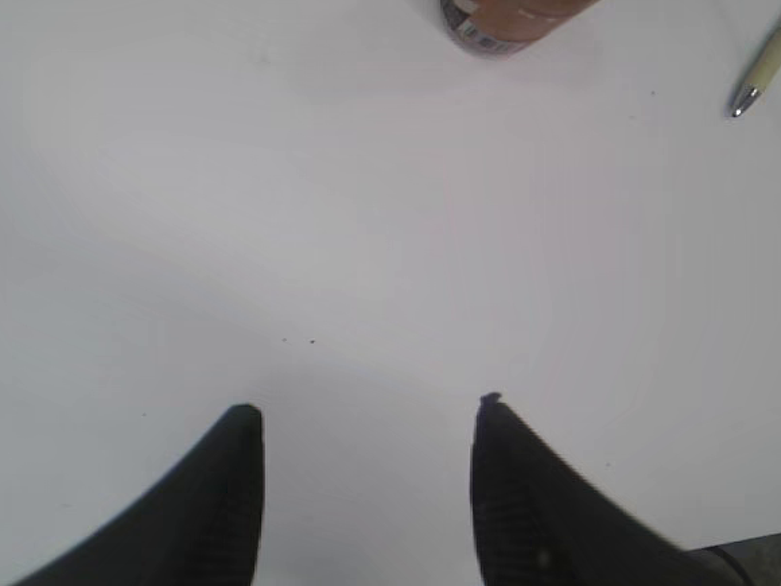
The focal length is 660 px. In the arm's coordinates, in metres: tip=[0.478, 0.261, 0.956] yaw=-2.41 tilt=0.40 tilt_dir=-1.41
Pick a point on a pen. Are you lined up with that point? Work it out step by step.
Pen: pixel (774, 53)
Spot straight below the gripper: (273, 333)
Error right in the picture ≈ 0.256 m
Error up in the picture ≈ 0.142 m
Picture right, in the arm's axes = (cos(yaw), sin(yaw)) = (cos(-2.41), sin(-2.41)) = (-0.744, -0.668)
Picture up, in the arm's axes = (-sin(yaw), cos(yaw)) = (0.668, -0.744)
Move = error right * picture right + error up * picture up = 0.256 * (-0.744, -0.668) + 0.142 * (0.668, -0.744) = (-0.096, -0.277) m
Goal = tip + move = (0.478, 0.261) + (-0.096, -0.277) = (0.382, -0.016) m
Distance to move = sqrt((-0.096)^2 + (-0.277)^2) = 0.293 m
Lined up (within 0.02 m)? 0.293 >= 0.02, so no
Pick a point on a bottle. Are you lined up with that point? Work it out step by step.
Bottle: pixel (496, 15)
Spot straight below the gripper: (273, 333)
Error right in the picture ≈ 0.086 m
Error up in the picture ≈ 0.134 m
Picture right, in the arm's axes = (cos(yaw), sin(yaw)) = (cos(-2.41), sin(-2.41)) = (-0.744, -0.668)
Picture up, in the arm's axes = (-sin(yaw), cos(yaw)) = (0.668, -0.744)
Move = error right * picture right + error up * picture up = 0.086 * (-0.744, -0.668) + 0.134 * (0.668, -0.744) = (0.026, -0.157) m
Goal = tip + move = (0.478, 0.261) + (0.026, -0.157) = (0.504, 0.104) m
Distance to move = sqrt(0.026^2 + (-0.157)^2) = 0.159 m
Lined up (within 0.02 m)? 0.159 >= 0.02, so no
